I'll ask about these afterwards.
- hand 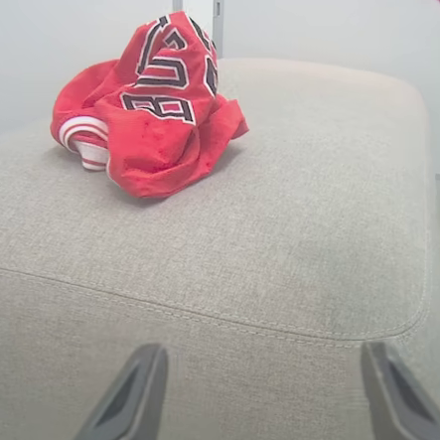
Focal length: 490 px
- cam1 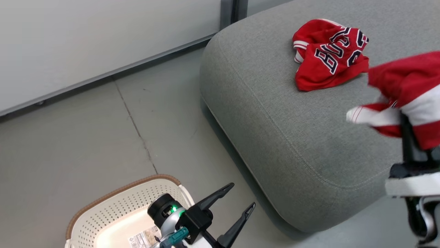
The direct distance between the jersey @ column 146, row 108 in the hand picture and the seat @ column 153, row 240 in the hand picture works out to 12cm.
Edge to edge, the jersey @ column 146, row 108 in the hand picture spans 14cm.
